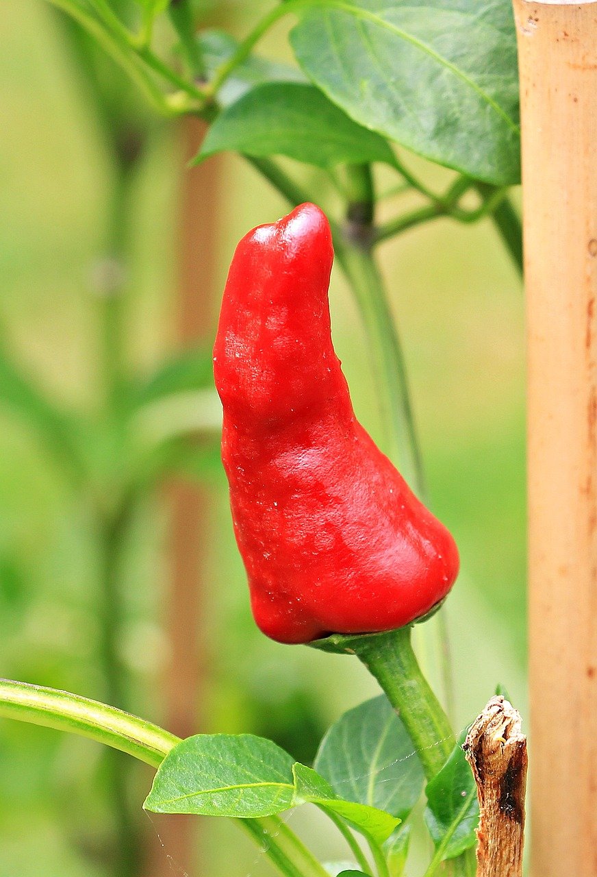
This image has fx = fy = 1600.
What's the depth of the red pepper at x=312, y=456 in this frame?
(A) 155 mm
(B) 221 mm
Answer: B
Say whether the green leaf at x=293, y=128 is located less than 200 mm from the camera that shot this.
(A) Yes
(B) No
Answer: B
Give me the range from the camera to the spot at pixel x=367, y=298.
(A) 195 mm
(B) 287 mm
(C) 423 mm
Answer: B
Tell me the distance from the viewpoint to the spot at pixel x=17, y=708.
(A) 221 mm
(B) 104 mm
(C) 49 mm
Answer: A
